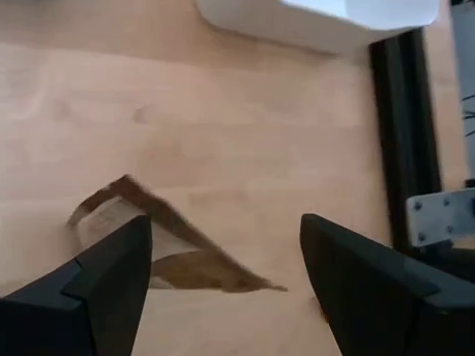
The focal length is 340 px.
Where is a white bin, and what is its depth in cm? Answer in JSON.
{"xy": [331, 18], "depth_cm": 25.0}
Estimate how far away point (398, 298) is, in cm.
6.1
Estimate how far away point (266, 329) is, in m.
0.27
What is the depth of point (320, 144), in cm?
31.4
